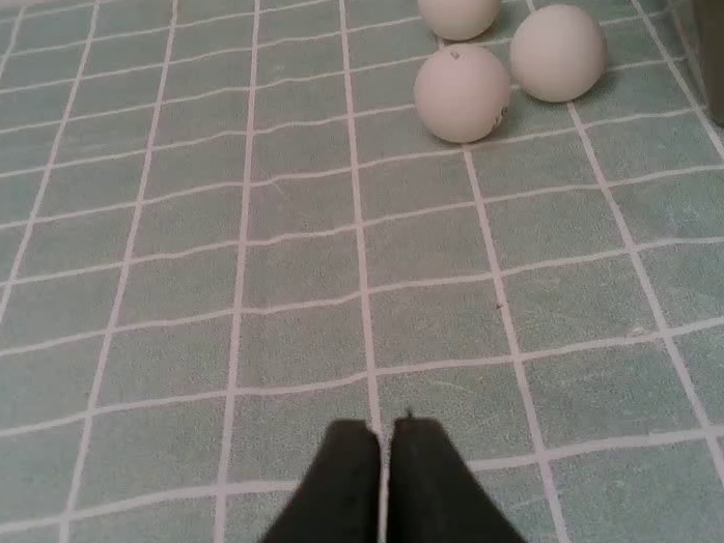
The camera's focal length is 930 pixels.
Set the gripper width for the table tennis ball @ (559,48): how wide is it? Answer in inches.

1.5 in.

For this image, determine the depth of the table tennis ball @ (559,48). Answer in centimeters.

38.2 cm.

